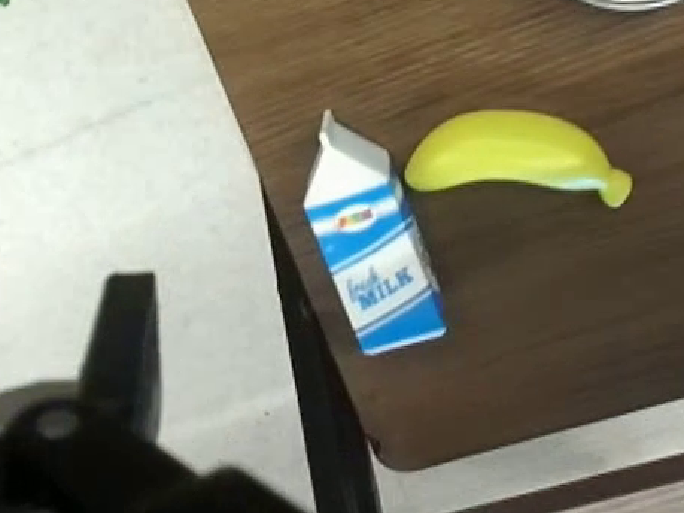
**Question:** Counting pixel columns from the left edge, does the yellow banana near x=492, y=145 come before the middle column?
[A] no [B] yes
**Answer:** [A] no

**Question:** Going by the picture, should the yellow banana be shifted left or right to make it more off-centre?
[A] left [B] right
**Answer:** [B] right

